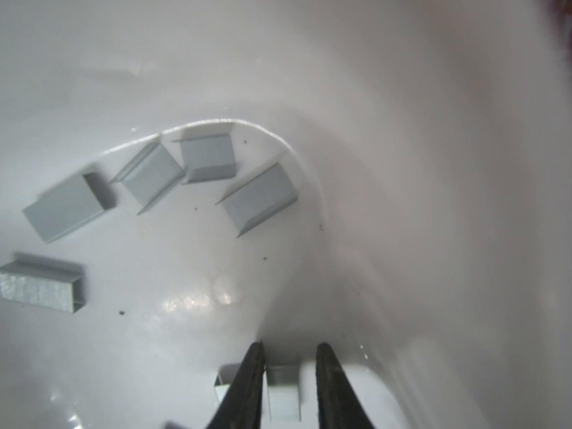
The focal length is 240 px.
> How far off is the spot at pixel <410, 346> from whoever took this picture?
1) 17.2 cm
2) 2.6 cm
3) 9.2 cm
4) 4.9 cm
3
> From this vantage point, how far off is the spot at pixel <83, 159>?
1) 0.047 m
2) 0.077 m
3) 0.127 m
2
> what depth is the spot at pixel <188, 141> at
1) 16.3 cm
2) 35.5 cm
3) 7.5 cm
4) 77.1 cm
3
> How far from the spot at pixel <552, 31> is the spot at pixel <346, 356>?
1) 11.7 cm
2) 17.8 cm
1
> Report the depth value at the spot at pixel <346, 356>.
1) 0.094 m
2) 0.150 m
1
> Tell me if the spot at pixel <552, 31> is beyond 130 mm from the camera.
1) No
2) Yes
1
